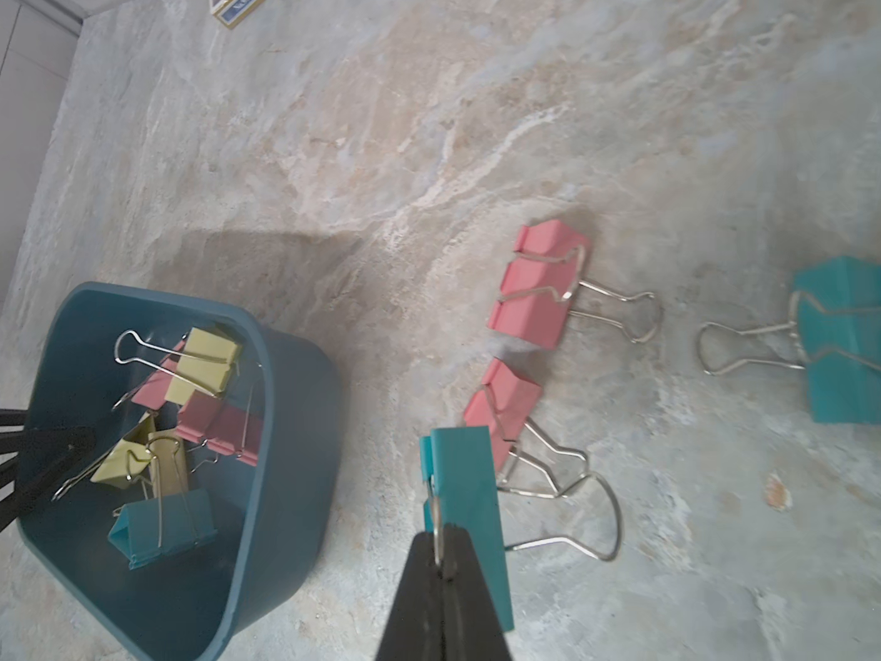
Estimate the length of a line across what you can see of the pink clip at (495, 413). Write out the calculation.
True size: about 2.8 cm
Edges: (470, 399), (522, 428)
Apparent size = sqrt((522 - 470)^2 + (428 - 399)^2) = 60 px
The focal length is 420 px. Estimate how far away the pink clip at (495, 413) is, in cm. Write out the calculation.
Depth = focal length * true size / apparent size = 420 * 2.8 / 60 = 19.6 cm
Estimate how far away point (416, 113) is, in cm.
25.9
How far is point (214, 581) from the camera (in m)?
0.251
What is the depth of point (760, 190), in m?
0.168
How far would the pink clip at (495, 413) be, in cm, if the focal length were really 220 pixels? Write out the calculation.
Depth = focal length * true size / apparent size = 220 * 2.8 / 60 = 10.3 cm
